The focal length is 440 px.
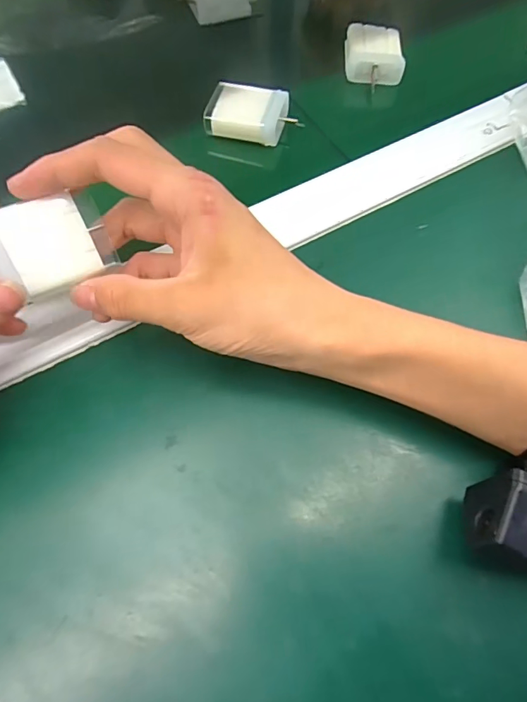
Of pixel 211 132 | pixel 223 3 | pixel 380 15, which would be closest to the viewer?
pixel 211 132

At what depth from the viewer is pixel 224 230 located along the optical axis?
0.180 meters

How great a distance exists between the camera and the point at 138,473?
215mm

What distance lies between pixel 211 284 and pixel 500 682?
7.83 inches

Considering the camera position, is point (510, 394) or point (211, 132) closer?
point (510, 394)

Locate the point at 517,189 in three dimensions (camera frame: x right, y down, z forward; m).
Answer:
(0.155, -0.099, 0.267)

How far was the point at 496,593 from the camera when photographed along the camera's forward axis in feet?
0.616

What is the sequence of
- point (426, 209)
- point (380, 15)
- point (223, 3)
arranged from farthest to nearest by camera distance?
point (380, 15) → point (223, 3) → point (426, 209)

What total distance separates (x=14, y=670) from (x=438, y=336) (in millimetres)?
225

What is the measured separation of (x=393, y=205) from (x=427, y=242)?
3.5 centimetres

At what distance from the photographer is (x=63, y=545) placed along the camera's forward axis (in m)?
0.204

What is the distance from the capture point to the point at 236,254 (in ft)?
0.593

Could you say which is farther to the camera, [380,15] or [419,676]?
[380,15]

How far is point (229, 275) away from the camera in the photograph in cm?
18.0

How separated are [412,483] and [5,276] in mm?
209

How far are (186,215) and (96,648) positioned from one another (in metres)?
0.189

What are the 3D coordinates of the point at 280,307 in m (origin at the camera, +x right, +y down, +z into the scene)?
(0.007, -0.018, 0.181)

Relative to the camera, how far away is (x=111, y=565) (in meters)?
0.202

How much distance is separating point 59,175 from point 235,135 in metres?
0.155

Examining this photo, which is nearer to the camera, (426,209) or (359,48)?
(426,209)

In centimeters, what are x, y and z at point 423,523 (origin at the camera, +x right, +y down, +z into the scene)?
(7.4, 8.0, 20.2)

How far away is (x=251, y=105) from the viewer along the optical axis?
0.303m

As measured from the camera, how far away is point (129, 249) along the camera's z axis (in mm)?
236
